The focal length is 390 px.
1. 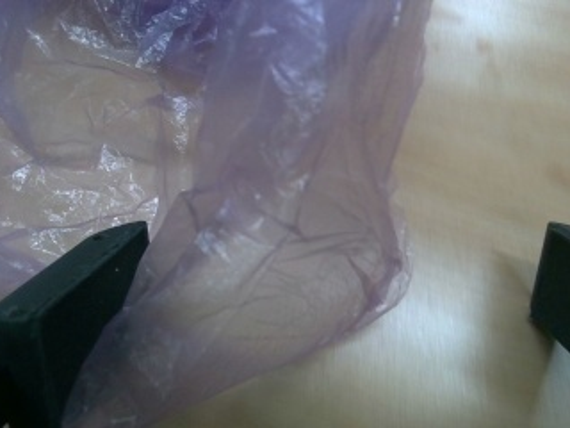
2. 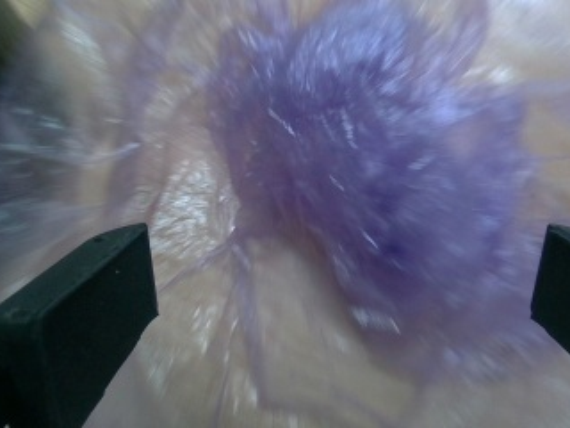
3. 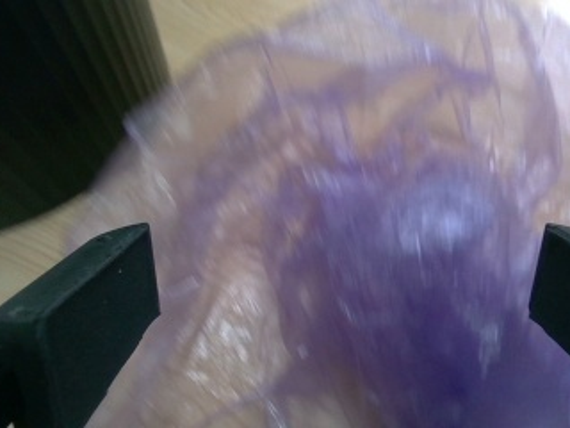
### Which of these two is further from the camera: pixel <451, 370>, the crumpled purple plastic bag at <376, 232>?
The crumpled purple plastic bag at <376, 232>

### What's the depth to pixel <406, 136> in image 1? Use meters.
0.104 m

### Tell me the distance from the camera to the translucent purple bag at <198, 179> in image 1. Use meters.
0.098 m

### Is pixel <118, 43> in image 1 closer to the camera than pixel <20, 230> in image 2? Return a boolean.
True

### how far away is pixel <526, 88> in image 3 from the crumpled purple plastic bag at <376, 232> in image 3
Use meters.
0.139 m

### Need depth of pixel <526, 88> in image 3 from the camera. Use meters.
0.223 m

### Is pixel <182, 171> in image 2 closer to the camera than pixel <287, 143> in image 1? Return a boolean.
False

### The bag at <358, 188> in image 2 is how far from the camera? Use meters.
0.174 m

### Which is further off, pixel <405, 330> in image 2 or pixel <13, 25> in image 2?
Pixel <13, 25> in image 2

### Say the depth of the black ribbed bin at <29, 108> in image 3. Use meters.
0.168 m

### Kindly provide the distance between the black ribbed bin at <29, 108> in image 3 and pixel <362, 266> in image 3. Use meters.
0.157 m

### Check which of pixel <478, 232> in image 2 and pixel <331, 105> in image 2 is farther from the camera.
Pixel <331, 105> in image 2

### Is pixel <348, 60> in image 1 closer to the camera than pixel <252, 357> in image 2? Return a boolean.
True

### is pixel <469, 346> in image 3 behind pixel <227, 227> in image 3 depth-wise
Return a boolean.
False

